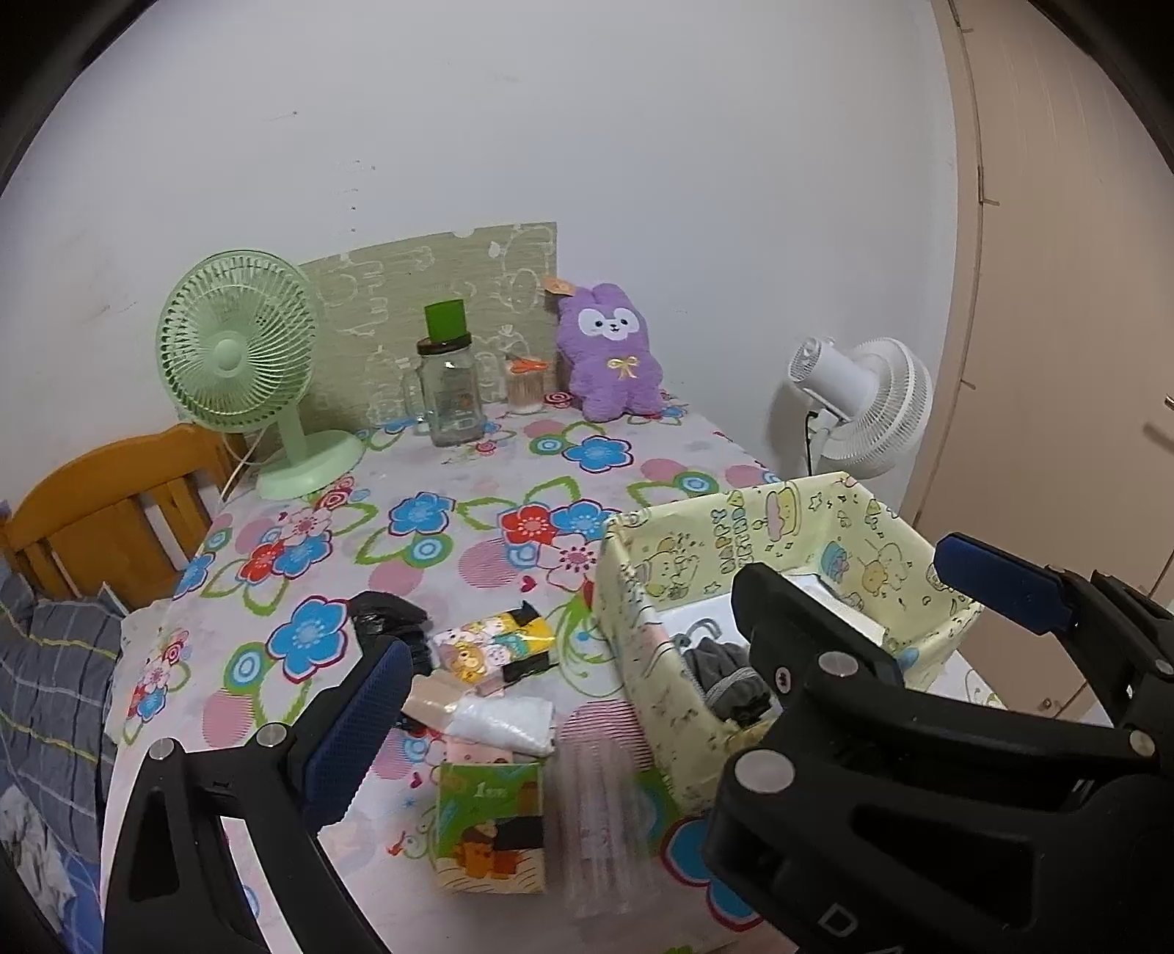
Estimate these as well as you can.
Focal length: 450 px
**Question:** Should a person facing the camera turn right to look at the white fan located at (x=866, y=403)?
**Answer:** No.

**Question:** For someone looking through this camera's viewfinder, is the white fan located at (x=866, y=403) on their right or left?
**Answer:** Right.

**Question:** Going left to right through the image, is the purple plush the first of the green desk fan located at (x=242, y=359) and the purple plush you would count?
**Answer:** No.

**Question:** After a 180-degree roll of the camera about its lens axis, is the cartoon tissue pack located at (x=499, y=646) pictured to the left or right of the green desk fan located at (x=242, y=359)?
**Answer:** Left.

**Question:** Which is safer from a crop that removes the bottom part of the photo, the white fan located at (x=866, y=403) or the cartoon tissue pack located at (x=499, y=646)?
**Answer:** The white fan.

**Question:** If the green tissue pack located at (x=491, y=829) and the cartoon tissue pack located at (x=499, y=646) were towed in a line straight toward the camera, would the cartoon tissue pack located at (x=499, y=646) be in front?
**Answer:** No.

